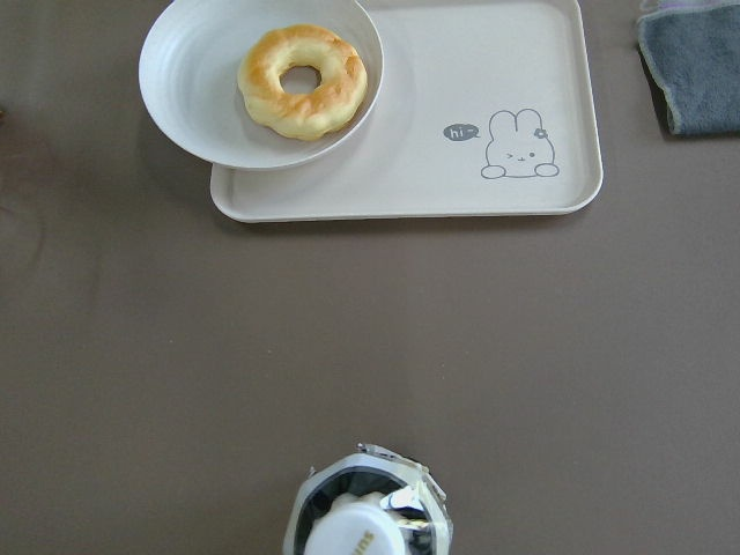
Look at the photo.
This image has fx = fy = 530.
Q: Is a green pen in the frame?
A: no
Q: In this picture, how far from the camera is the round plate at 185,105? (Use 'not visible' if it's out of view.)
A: Maybe 0.447 m.
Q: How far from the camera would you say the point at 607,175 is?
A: It's 0.415 m away.
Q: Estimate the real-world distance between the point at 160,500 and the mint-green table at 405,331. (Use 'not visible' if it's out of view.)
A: not visible
